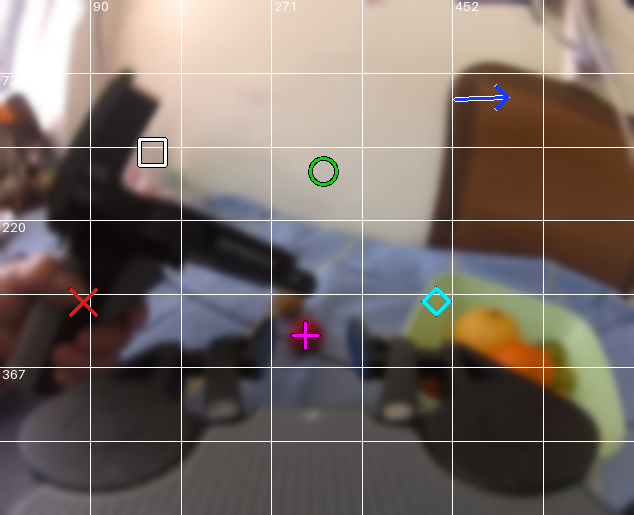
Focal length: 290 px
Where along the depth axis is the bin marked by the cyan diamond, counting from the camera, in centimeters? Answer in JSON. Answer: {"estimate_cm": 23.0}
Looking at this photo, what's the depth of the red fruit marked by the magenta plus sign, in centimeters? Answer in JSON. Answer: {"estimate_cm": 21.1}
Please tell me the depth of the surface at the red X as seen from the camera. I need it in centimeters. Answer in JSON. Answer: {"estimate_cm": 11.8}
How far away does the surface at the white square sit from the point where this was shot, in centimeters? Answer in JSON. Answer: {"estimate_cm": 42.4}
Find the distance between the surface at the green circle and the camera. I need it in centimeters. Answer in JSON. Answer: {"estimate_cm": 45.7}
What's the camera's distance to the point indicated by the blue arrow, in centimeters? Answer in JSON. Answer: {"estimate_cm": 26.9}
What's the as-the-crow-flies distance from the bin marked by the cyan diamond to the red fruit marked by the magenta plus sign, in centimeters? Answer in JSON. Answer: {"estimate_cm": 11.2}
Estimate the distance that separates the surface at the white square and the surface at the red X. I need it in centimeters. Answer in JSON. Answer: {"estimate_cm": 39.1}
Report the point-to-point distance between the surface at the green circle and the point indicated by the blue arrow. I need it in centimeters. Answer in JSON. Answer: {"estimate_cm": 30.0}
